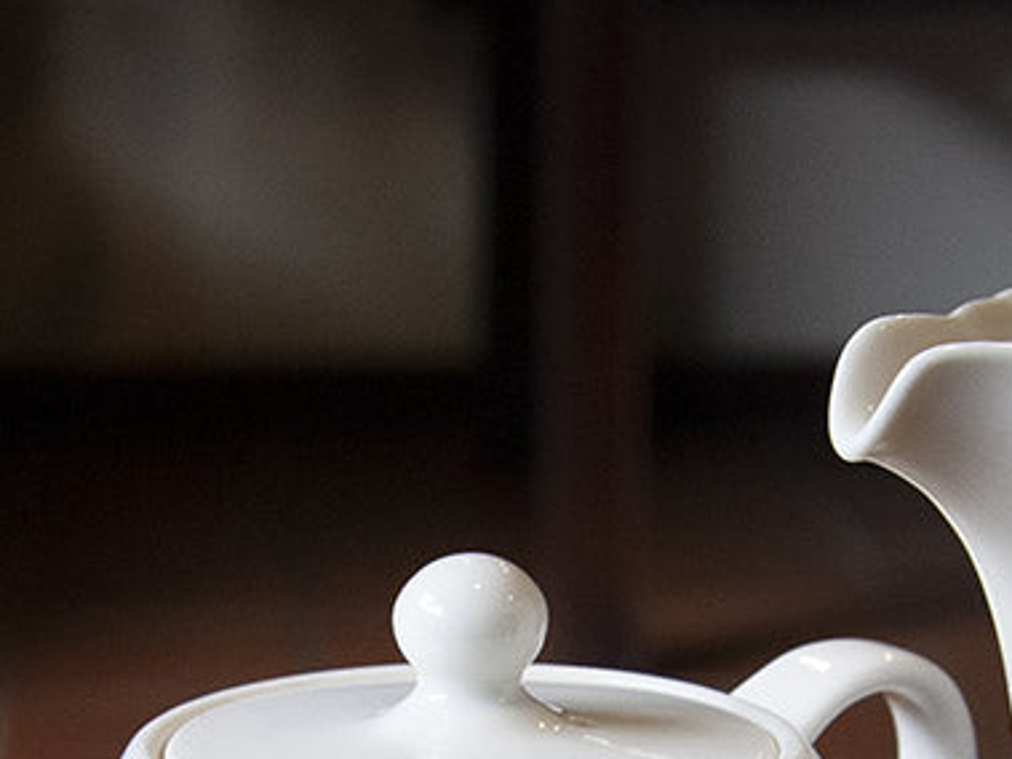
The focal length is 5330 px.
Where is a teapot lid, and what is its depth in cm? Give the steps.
Pixel: (471, 722)
Endpoints: (153, 728), (789, 738)
Size in the image = √((789 - 153)² + (738 - 728)²) = 636 px
Actual size ≈ 5.6 cm
Distance from the camera = focal length · actual size / size in the image = 5330 · 5.6 / 636 = 46.9 cm
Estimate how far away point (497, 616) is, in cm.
46.9
